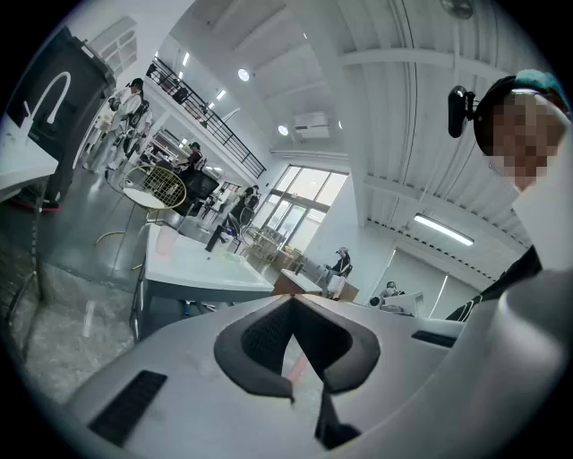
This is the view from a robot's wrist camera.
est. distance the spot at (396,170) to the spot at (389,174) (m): 0.16
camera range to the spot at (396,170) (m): 1.63
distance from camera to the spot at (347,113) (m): 1.18
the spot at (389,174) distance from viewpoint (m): 1.79
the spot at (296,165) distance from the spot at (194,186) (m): 5.22
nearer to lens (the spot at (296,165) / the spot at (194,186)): spot at (194,186)
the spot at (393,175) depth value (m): 1.74
